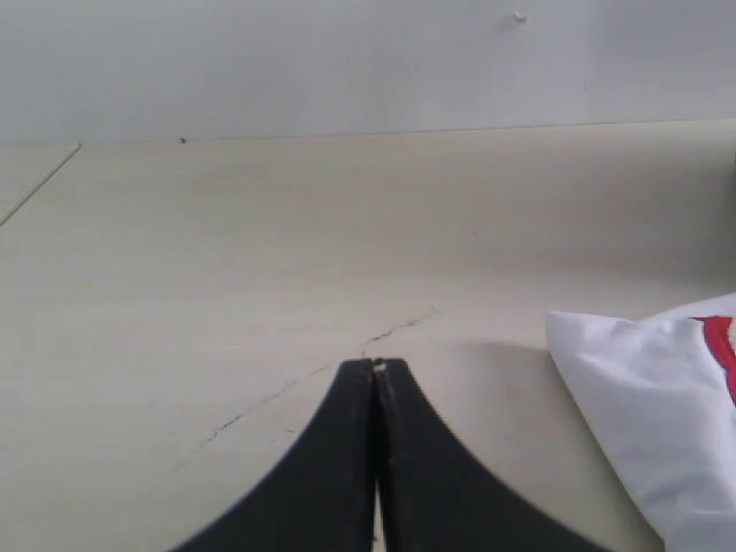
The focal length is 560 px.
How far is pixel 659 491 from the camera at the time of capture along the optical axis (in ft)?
0.818

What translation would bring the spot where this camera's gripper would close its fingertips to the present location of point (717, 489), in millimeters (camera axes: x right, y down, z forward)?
(148, 70, 123)

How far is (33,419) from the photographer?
345 millimetres

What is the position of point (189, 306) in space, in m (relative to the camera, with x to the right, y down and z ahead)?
(-0.133, 0.042, 0.427)

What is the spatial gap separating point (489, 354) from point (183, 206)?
0.341 metres

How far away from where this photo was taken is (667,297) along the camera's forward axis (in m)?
0.405

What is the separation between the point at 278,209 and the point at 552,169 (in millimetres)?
281

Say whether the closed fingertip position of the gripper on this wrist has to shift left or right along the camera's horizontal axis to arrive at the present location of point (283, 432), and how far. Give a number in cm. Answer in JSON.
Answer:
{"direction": "left", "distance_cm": 4.9}

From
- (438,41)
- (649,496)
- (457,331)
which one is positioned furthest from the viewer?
(438,41)

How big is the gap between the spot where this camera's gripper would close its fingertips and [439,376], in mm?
244

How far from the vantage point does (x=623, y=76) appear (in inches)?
25.01

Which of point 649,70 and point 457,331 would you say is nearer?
point 457,331

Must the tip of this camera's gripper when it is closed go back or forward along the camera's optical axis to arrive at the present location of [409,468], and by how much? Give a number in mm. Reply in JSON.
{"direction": "back", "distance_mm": 44}

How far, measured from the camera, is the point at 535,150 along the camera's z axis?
623mm

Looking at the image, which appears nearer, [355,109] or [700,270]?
[700,270]

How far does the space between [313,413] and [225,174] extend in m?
0.354

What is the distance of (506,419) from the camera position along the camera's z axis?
32.5cm

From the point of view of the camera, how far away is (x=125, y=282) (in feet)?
1.499

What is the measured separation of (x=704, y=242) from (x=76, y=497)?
1.552 ft

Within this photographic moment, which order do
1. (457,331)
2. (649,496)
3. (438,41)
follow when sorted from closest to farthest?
(649,496) → (457,331) → (438,41)

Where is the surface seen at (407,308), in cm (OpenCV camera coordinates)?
(3.1, 4.2, 41.1)

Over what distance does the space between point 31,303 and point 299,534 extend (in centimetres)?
45.6

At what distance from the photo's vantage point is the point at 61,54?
0.640 m

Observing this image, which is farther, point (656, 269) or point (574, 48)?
point (574, 48)

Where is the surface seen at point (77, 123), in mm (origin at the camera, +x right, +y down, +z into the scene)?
(-347, -153, 687)

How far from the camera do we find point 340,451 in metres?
0.081

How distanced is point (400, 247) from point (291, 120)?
0.276 meters
